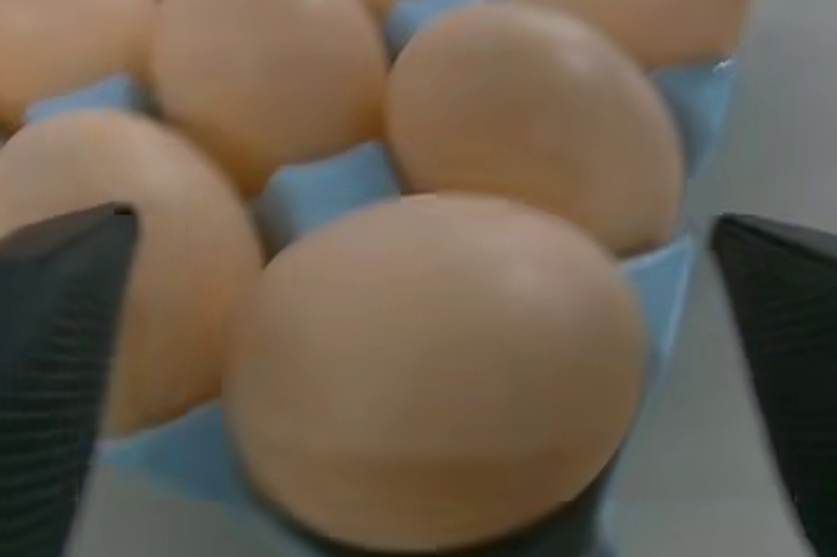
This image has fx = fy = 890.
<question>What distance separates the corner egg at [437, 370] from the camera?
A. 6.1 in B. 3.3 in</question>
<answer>B</answer>
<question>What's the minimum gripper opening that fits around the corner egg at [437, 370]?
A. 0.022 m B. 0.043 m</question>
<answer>B</answer>
